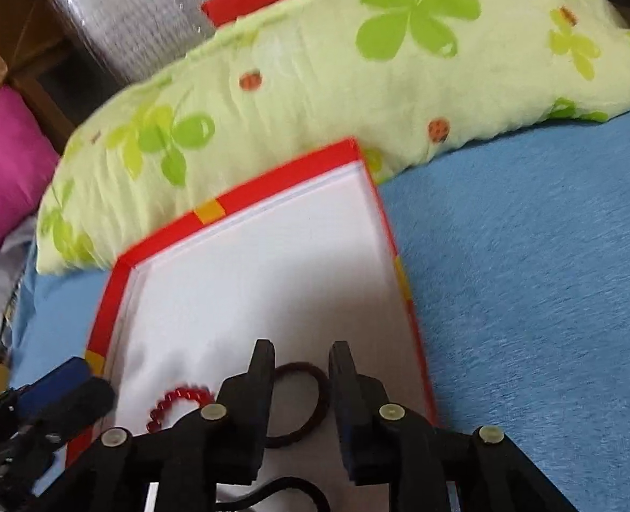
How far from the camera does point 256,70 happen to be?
9.02 inches

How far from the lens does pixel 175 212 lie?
29.9 centimetres

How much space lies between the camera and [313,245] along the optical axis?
0.222 meters

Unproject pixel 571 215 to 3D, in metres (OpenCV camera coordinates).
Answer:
(0.164, -0.027, 0.162)

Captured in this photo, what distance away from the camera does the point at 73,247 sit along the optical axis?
1.027 feet

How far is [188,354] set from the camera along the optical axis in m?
0.214

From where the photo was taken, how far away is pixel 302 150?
0.794ft

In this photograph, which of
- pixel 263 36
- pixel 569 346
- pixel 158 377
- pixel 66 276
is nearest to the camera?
pixel 569 346

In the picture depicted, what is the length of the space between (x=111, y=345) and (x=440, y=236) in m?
0.295

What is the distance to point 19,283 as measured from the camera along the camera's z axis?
478mm

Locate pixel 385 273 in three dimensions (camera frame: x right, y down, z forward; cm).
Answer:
(4.0, 1.0, 18.6)

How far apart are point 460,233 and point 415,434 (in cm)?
14.9

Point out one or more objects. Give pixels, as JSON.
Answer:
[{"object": "black hair tie", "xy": [292, 506]}]

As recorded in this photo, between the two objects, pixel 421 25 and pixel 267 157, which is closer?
pixel 421 25

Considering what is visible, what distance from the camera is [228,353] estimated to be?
200 mm

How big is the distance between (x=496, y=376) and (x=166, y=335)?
230mm

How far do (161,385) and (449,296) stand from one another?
20.2cm

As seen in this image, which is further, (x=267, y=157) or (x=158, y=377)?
(x=267, y=157)
